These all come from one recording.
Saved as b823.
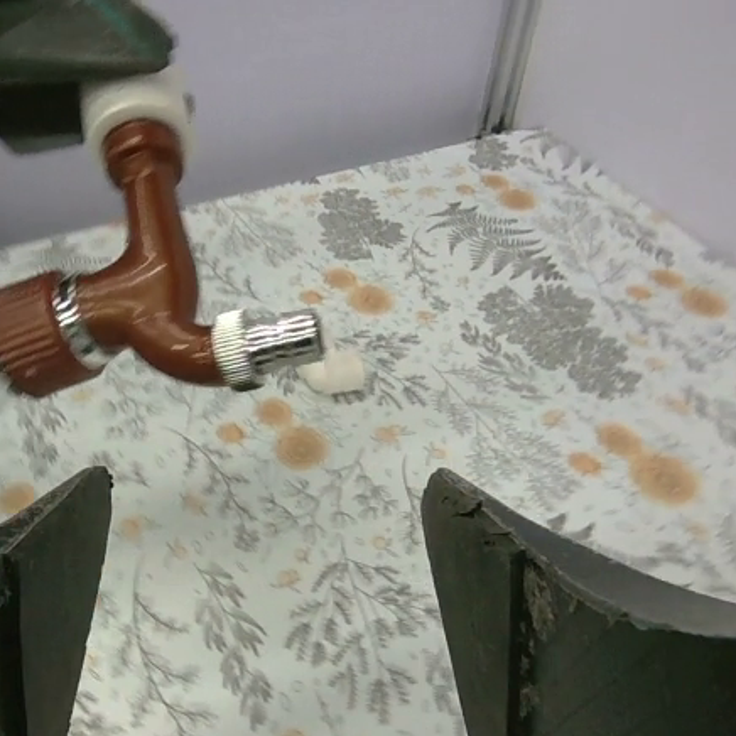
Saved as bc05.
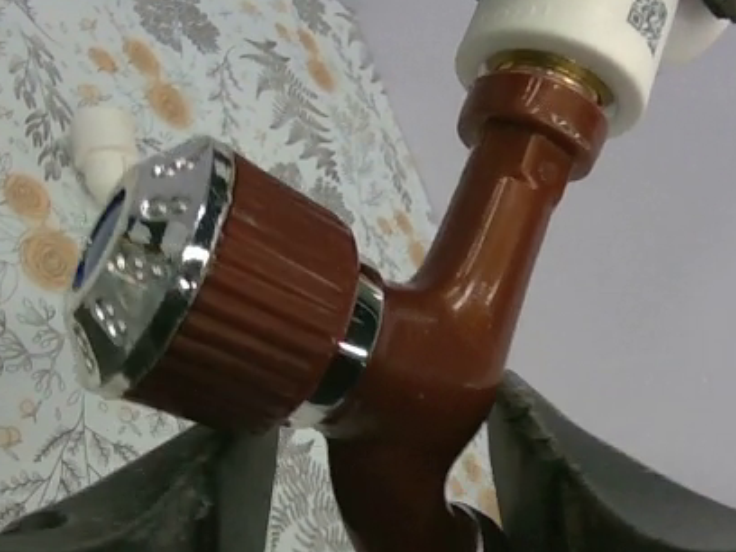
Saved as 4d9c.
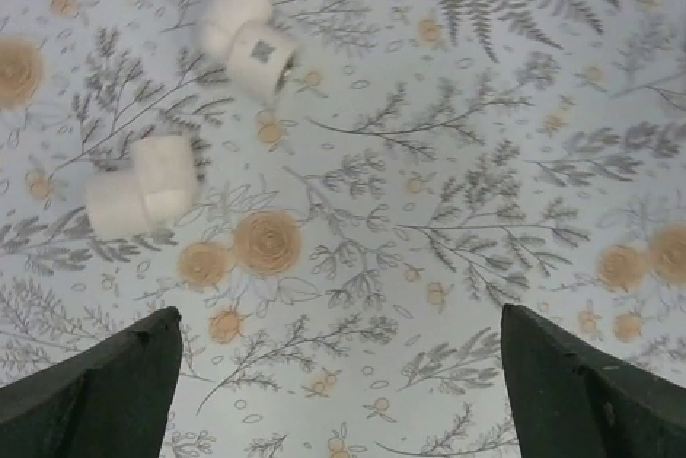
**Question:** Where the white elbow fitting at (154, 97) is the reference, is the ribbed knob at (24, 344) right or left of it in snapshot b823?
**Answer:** left

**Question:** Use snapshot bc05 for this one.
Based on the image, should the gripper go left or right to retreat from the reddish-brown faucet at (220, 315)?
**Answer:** right

